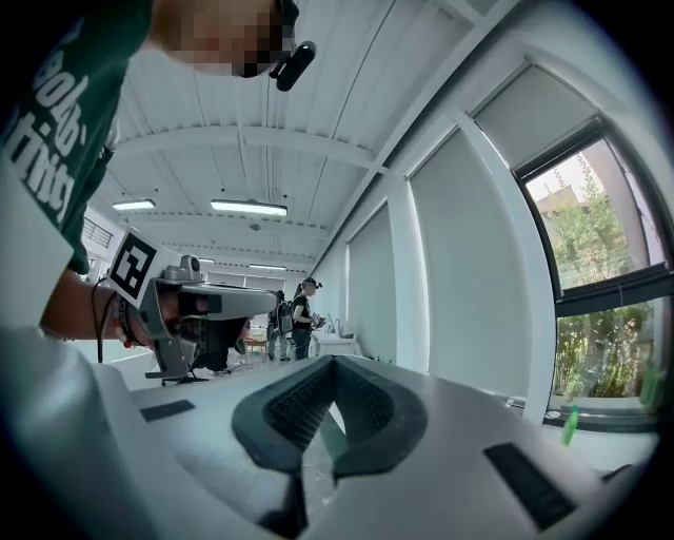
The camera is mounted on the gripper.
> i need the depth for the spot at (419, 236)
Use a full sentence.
From the lens, the spot at (419, 236) is about 1.334 m away.
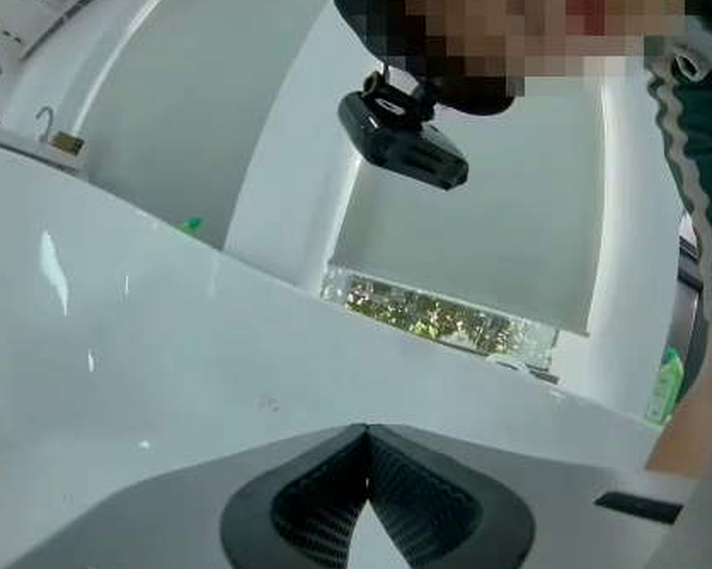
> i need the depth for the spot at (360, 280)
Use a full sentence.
From the lens, the spot at (360, 280) is about 0.683 m away.
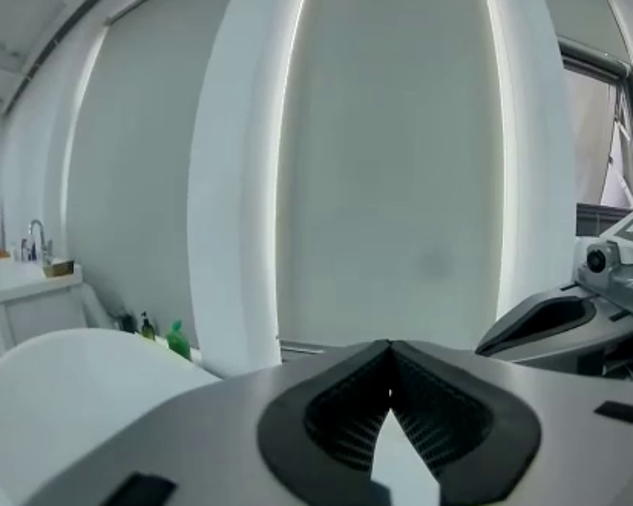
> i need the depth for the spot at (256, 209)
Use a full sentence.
From the lens, the spot at (256, 209) is about 0.701 m away.
